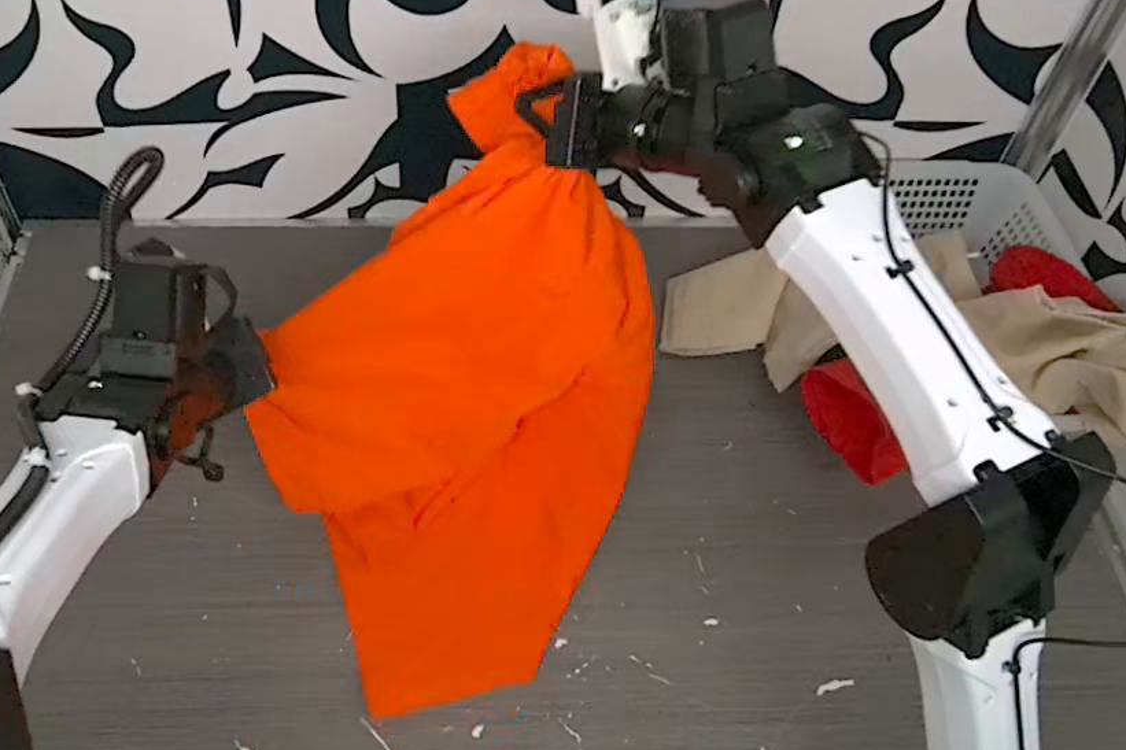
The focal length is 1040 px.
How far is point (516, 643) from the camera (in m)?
0.91
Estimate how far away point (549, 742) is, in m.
0.87
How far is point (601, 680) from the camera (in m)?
0.90
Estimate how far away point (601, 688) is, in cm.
89.9
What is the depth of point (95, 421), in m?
0.61
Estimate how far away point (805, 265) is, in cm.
60.6
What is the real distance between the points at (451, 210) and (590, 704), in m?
0.43
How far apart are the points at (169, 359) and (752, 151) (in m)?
0.39
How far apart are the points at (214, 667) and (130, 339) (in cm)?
36.0
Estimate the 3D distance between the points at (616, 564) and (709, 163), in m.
0.46
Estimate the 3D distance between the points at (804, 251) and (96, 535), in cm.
43.0
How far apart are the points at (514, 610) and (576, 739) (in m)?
0.12
